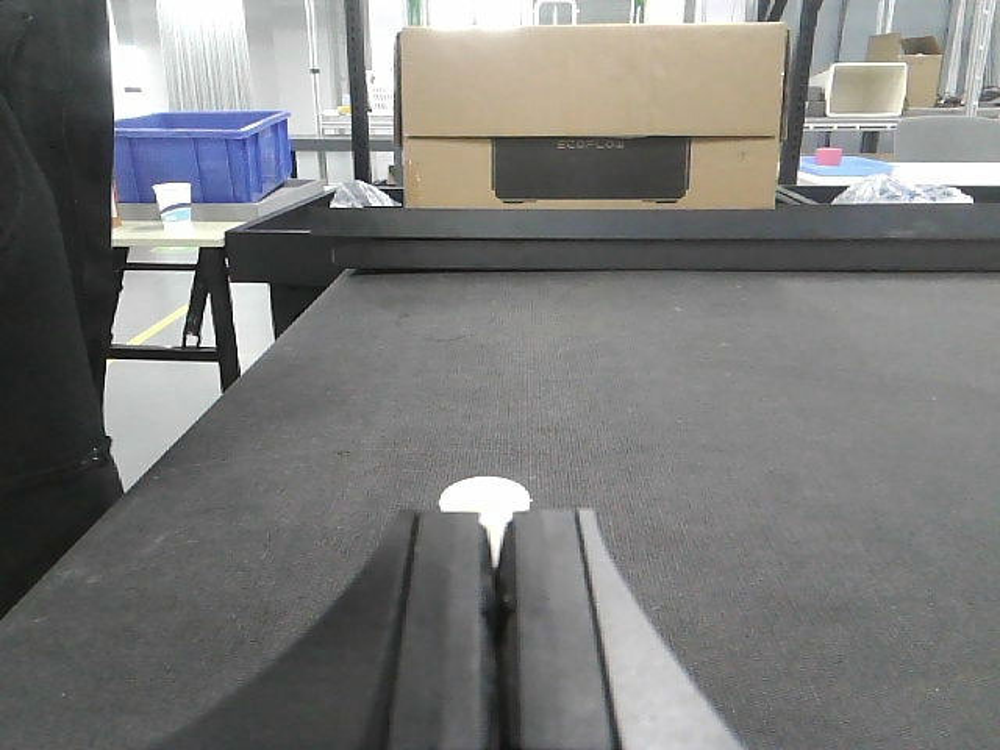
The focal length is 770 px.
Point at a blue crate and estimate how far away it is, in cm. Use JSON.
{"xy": [235, 155], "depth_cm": 161.0}
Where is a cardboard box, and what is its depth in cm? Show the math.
Position in the image: (533, 116)
Edge pixels: (402, 115), (780, 115)
Size in the image = 780 - 402 = 378 px
Actual size ~ 48.4 cm
Depth = focal length * actual size / size in the image = 770 * 48.4 / 378 = 98.6 cm
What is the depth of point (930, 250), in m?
0.926
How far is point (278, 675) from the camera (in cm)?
7.4
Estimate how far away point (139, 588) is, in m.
0.365
